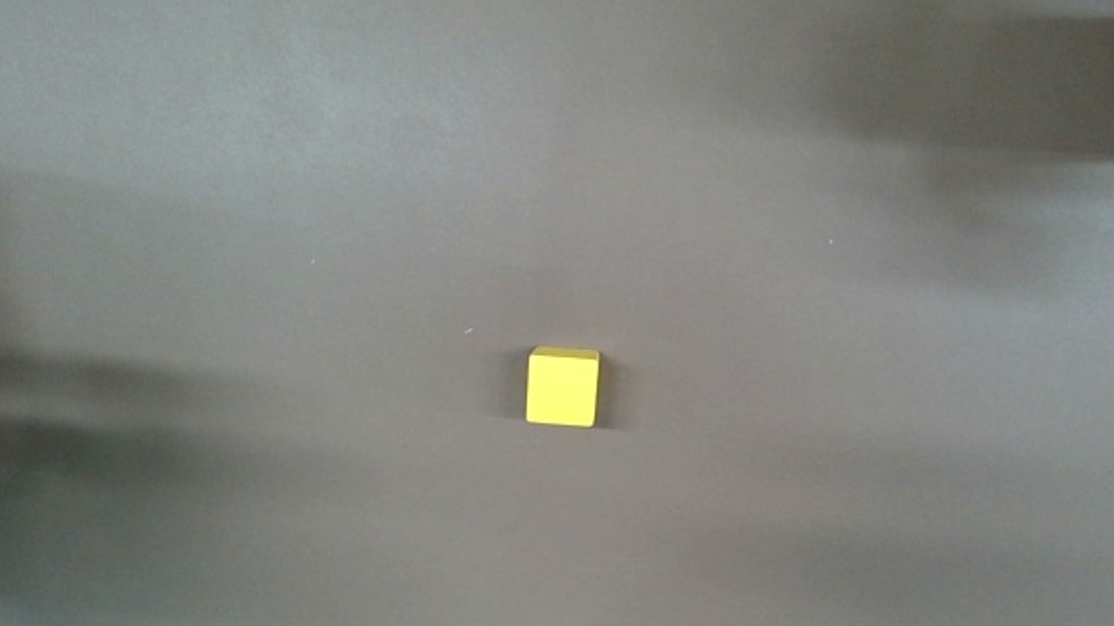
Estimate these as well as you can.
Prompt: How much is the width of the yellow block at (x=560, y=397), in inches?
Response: It measures about 2.0 inches.

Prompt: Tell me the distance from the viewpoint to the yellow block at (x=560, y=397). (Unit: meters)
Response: About 0.545 meters from the camera.

